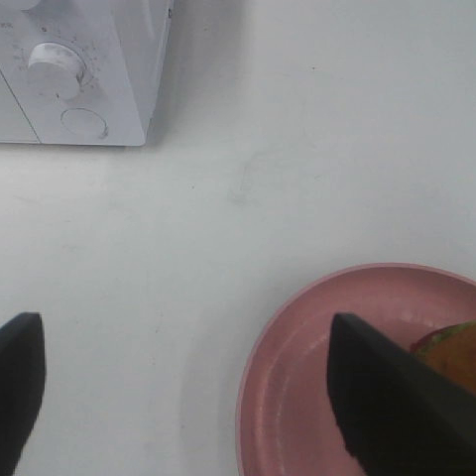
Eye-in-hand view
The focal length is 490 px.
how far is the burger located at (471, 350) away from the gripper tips 186 mm.
